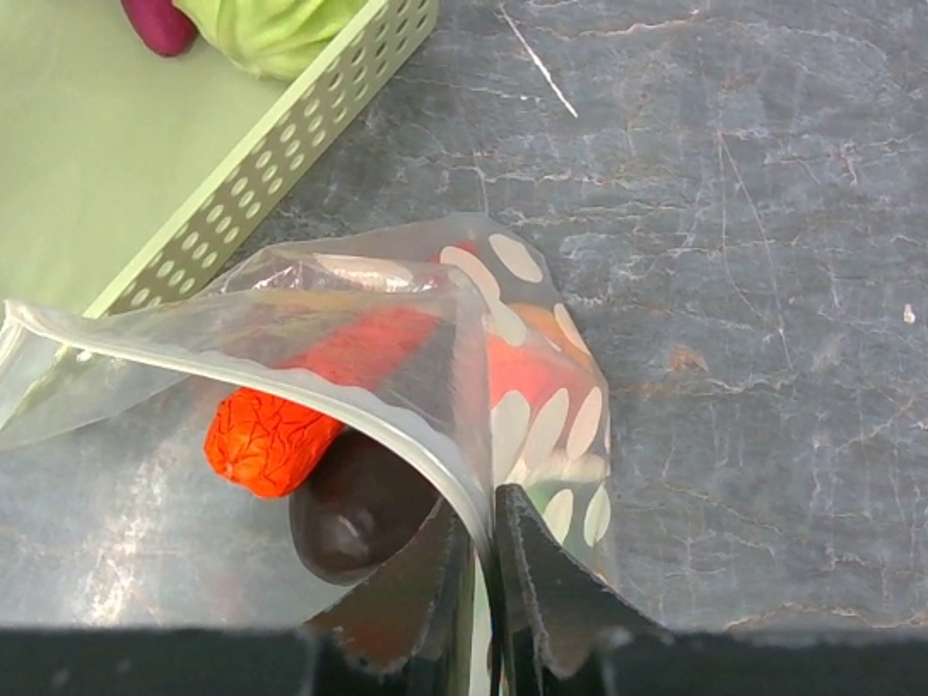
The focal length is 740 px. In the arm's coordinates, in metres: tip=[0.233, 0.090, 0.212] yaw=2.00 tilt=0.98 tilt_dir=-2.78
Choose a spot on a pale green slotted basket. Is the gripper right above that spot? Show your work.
Pale green slotted basket: pixel (14, 161)
Spot straight below the gripper: (447, 487)
Gap right in the picture ≈ -0.201 m
Gap up in the picture ≈ 0.149 m
Picture right, in the arm's axes = (cos(yaw), sin(yaw)) = (cos(2.00), sin(2.00)) = (-0.416, 0.909)
Picture up, in the arm's axes = (-sin(yaw), cos(yaw)) = (-0.909, -0.416)
Move = gap right × picture right + gap up × picture up = -0.201 × (-0.416, 0.909) + 0.149 × (-0.909, -0.416) = (-0.052, -0.245) m
Target = tip + move = (0.233, 0.090) + (-0.052, -0.245) = (0.181, -0.155) m
Length of the move = √((-0.052)² + (-0.245)²) = 0.250 m
Lined up (within 0.02 m)? 0.250 ≥ 0.02, so no
